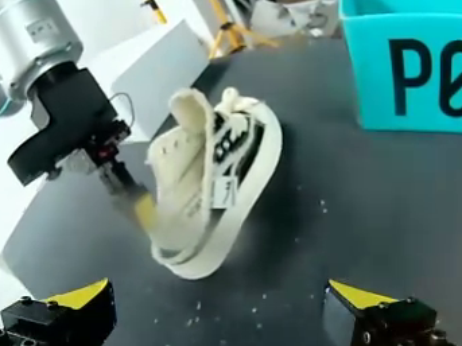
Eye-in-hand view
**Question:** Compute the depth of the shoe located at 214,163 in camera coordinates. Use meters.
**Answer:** 0.293

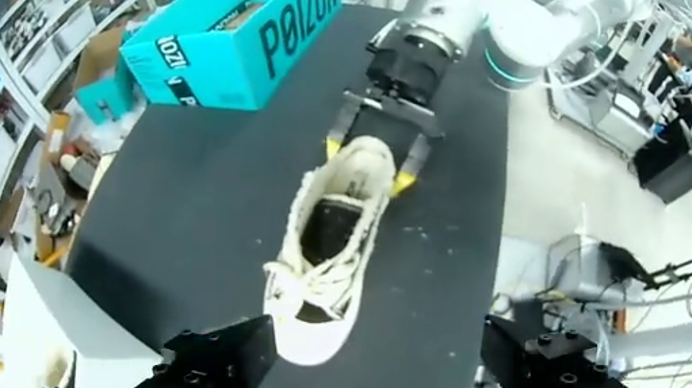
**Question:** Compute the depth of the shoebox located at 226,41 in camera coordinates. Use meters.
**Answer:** 0.272

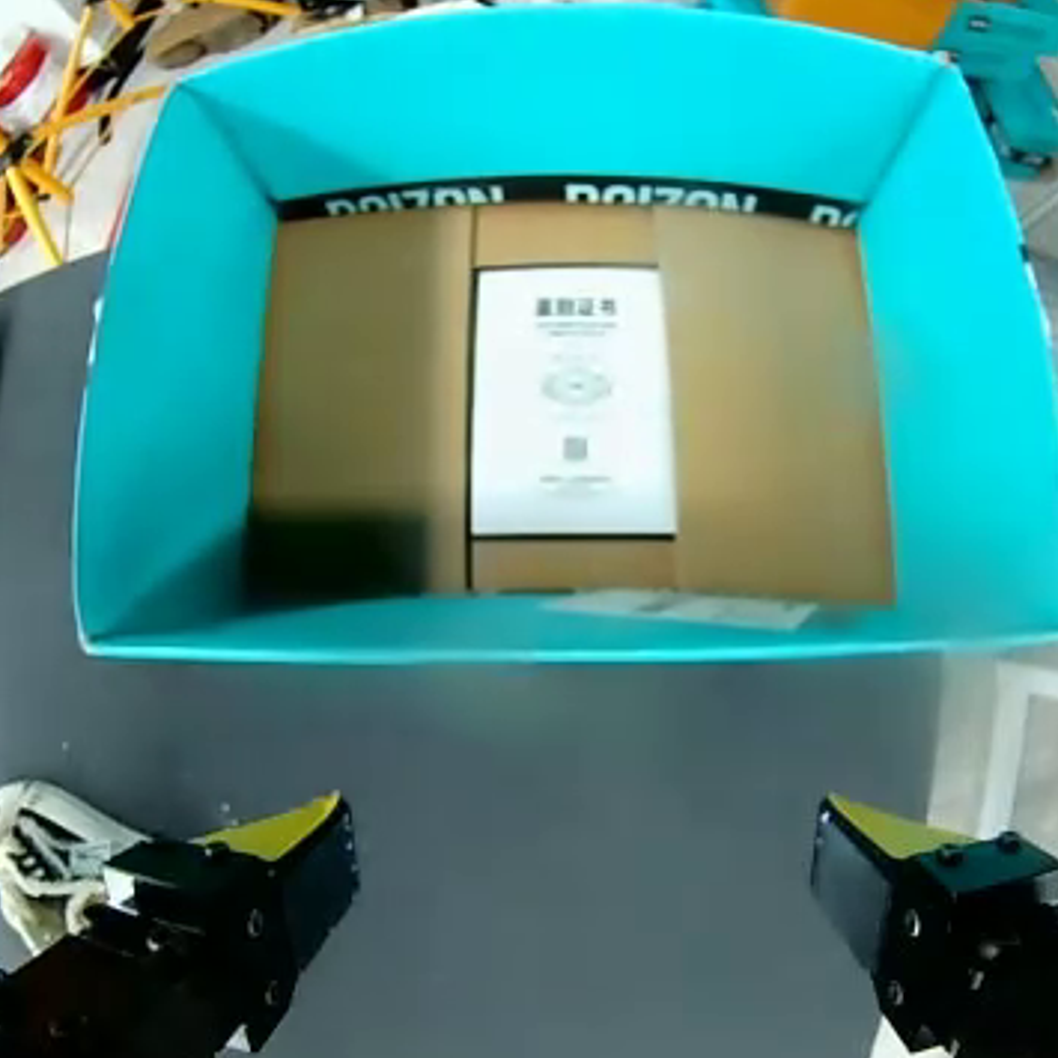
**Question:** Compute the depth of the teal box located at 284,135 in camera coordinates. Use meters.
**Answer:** 0.253

